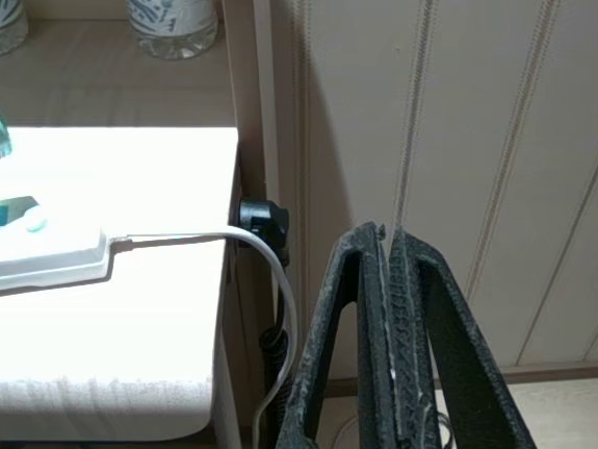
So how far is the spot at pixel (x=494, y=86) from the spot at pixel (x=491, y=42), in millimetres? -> It's about 58 millimetres.
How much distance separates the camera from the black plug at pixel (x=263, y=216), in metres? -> Close to 0.470 metres.
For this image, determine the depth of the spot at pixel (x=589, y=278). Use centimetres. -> I'd estimate 102.7 centimetres.
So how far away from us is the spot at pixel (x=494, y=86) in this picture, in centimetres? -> It's about 77.1 centimetres away.
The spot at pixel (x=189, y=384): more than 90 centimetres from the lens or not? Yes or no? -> no
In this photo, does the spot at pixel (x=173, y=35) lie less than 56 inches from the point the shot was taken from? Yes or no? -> yes
